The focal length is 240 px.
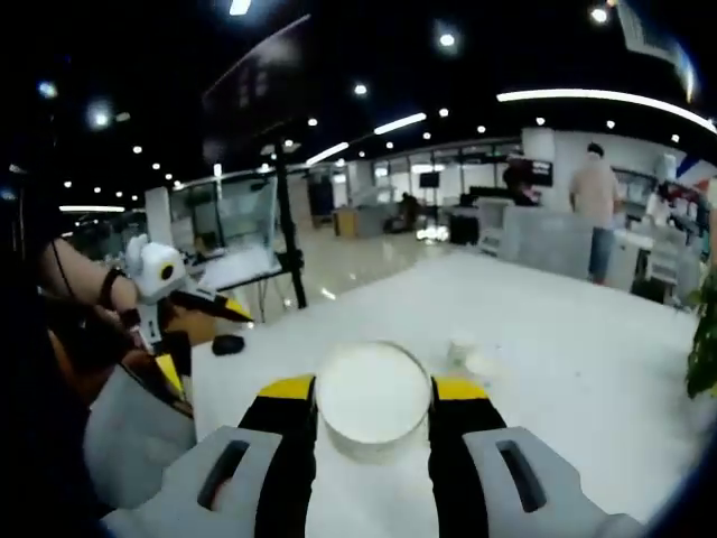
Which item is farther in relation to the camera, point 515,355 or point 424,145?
point 424,145

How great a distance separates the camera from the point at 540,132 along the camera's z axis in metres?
3.199

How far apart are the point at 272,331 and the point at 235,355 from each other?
0.131m

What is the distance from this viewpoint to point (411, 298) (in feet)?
2.382

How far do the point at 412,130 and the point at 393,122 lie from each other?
1334 millimetres

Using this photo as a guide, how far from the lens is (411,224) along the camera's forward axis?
220.51 inches

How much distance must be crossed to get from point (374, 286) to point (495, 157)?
17.525 feet

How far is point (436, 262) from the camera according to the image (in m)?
1.054

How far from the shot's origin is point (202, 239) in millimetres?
4779

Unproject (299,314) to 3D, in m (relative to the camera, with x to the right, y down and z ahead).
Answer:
(-0.209, 0.123, 0.682)

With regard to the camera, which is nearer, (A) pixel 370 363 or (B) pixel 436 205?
(A) pixel 370 363

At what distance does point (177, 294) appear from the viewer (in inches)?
10.38

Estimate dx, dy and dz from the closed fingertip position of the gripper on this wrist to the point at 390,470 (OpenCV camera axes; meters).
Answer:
(0.015, 0.201, 0.102)

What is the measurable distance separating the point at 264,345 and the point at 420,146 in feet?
19.558

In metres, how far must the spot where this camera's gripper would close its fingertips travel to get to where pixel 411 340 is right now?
0.413

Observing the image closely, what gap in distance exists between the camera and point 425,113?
3.596 meters

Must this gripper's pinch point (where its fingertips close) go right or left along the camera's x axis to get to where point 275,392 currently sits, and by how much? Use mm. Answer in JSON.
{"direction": "left", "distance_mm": 50}

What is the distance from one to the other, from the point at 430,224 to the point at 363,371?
5.744 meters

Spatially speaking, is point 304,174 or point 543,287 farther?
point 304,174

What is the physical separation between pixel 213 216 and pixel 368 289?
572.4cm

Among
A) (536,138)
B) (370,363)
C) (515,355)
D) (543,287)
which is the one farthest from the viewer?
(536,138)

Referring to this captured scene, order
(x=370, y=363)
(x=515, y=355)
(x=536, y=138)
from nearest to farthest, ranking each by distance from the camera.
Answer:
(x=370, y=363), (x=515, y=355), (x=536, y=138)

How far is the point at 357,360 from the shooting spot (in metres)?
0.107

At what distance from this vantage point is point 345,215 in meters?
5.331

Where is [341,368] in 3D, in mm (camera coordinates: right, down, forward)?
(-13, 44, 104)

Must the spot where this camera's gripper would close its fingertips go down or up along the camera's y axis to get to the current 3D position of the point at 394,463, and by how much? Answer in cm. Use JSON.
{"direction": "down", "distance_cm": 19.7}

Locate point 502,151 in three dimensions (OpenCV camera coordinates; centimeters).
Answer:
(301.3, -275.7, 430.0)
